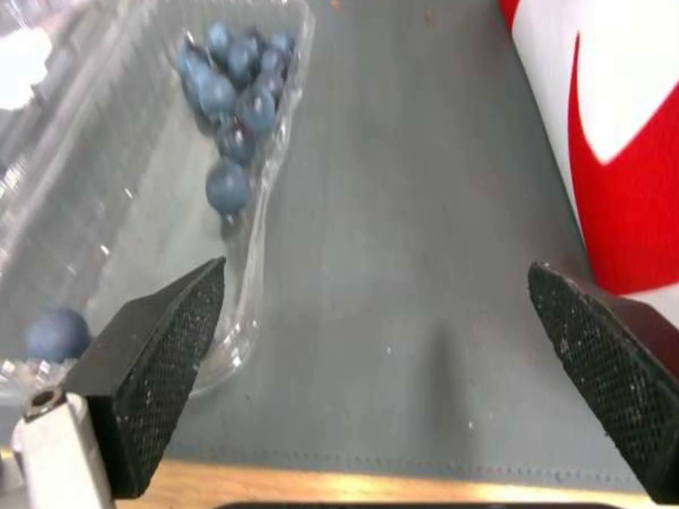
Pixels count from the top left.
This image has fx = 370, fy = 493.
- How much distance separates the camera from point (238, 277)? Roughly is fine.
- It's roughly 17 centimeters from the lens.
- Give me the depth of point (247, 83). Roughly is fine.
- I'd say 23 centimeters.
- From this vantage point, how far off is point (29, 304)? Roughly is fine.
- 16 centimeters from the camera.
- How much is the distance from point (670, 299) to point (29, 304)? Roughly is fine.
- About 26 centimeters, straight-line.
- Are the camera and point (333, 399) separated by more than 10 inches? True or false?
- False.
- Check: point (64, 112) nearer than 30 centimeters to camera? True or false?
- True.
